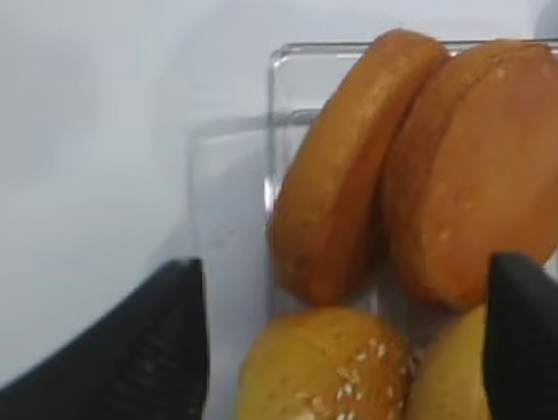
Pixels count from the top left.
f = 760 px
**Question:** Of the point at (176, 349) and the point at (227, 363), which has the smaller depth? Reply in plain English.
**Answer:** Should be the point at (176, 349).

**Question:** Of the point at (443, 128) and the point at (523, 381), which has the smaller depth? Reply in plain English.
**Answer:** Should be the point at (523, 381).

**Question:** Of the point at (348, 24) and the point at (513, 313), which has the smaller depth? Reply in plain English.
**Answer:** Should be the point at (513, 313).

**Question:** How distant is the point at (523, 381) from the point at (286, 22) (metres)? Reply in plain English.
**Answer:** 0.249 m or so.

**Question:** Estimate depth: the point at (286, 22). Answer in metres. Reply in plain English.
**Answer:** The depth is 0.326 m.

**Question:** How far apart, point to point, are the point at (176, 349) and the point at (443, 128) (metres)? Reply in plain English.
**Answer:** Approximately 0.140 m.

